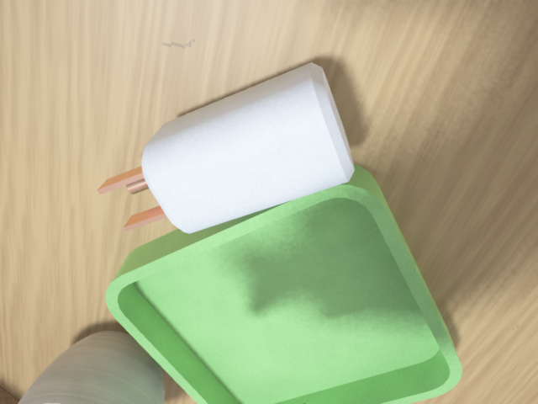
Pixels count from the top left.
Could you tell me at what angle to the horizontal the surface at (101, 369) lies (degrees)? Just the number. 83
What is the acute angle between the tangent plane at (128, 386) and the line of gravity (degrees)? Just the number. 6
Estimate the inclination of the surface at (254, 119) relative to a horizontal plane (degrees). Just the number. 45
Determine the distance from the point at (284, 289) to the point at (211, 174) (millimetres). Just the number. 69
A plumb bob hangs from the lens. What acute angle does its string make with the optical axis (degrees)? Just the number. 30
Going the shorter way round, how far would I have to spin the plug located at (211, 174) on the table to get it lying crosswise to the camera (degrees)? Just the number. 23
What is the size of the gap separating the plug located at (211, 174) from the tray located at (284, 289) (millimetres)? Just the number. 4
